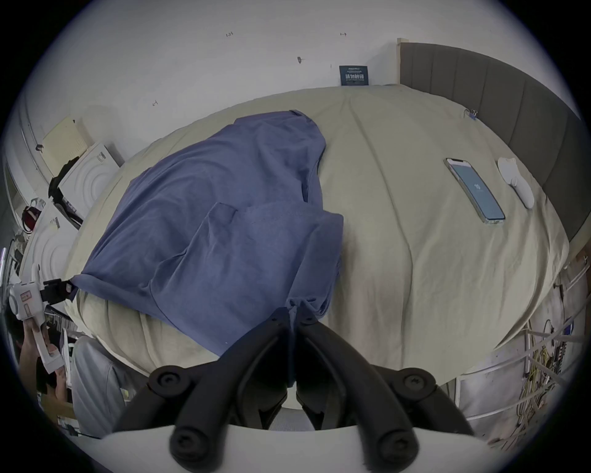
Question: Depth check: which is nearer the camera, the point at (x=384, y=319) or the point at (x=281, y=85)?
Answer: the point at (x=384, y=319)

Question: How far is the point at (x=281, y=85) located from the point at (x=151, y=204)?
Answer: 979mm

Question: Not the pixel distance, the real one: how far is the point at (x=357, y=321) from the point at (x=384, y=319)?
Answer: 24mm

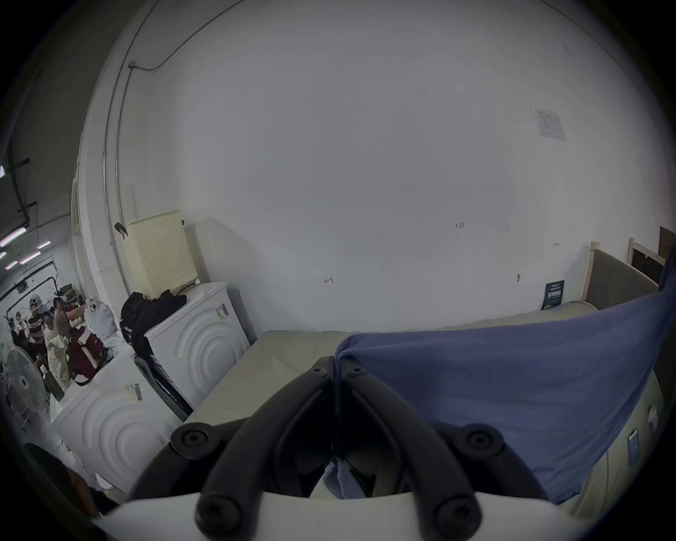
Question: Depth check: which is nearer the camera, the point at (x=187, y=258) or the point at (x=415, y=232)?
Answer: the point at (x=415, y=232)

Question: How far is the point at (x=187, y=258) located from the point at (x=299, y=267)?
Answer: 733mm

Question: Not the pixel distance, the real one: how far is the point at (x=289, y=259) from the point at (x=192, y=275)?
Answer: 669mm

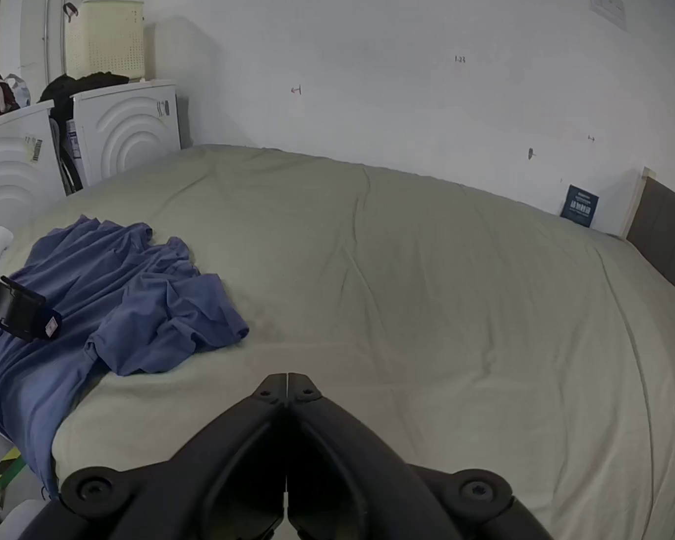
Question: Depth check: which is nearer the camera, the point at (x=141, y=418) or the point at (x=364, y=30)?
Answer: the point at (x=141, y=418)

Question: How far is the point at (x=135, y=288) located from the point at (x=141, y=418)?
Answer: 163mm

Question: Not the pixel distance, the real one: how far is the point at (x=295, y=56) from the point at (x=424, y=253)?
Answer: 1001mm

